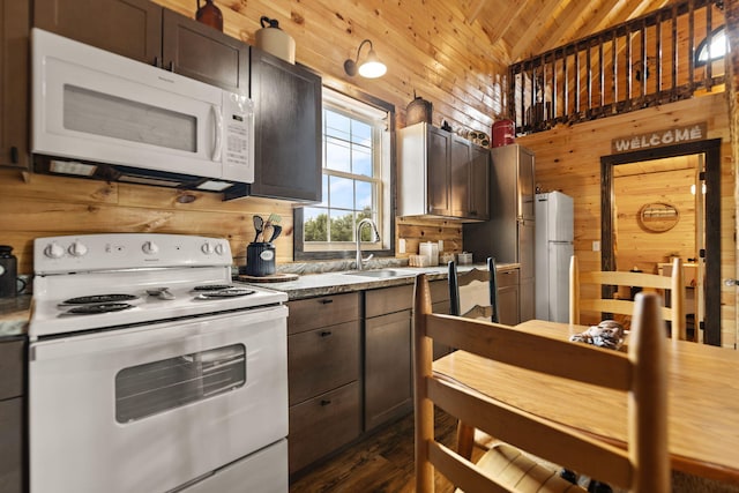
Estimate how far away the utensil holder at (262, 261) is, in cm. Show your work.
Edges: (260, 241), (260, 276)
Physical span ≈ 19.6 cm
Span in the image = 276 - 241 = 35 px
Focal length ≈ 360 px
Depth = focal length × physical span / span in the image = 360 × 19.6 / 35 = 201.6 cm
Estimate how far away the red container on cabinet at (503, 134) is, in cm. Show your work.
Edges: (503, 118), (503, 146)
Physical span ≈ 32.2 cm
Span in the image = 146 - 118 = 28 px
Depth = focal length × physical span / span in the image = 360 × 32.2 / 28 = 414.0 cm
